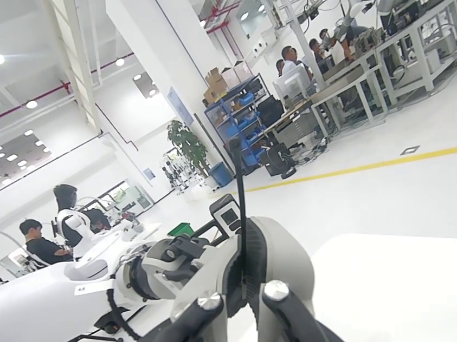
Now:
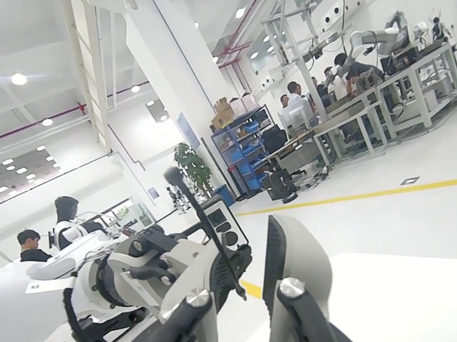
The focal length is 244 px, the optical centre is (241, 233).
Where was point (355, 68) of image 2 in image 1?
[354, 29]
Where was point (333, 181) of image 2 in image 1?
[332, 153]
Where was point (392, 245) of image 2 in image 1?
[391, 217]
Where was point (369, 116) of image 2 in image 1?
[369, 81]
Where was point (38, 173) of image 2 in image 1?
[29, 160]
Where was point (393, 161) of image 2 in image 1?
[393, 129]
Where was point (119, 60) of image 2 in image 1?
[100, 30]
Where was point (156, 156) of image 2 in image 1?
[148, 134]
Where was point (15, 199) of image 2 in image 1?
[10, 187]
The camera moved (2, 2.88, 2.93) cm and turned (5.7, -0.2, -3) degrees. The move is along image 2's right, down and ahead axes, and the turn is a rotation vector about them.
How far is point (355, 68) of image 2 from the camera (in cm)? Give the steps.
In image 1: (354, 29)
Lens distortion: small
With the camera's turn undone = (354, 29) rotated by (-5.7, 0.2, 3) degrees = (356, 72)
Parallax in y = 72 − 68 = 4 px, too small to triangulate
Depth by eye ≈ 334.7 cm
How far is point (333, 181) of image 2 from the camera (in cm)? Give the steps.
In image 1: (332, 153)
Lens distortion: small
With the camera's turn undone = (332, 153) rotated by (-5.7, 0.2, 3) degrees = (334, 184)
Parallax in y = 184 − 181 = 3 px, too small to triangulate
Depth by eye ≈ 343.7 cm
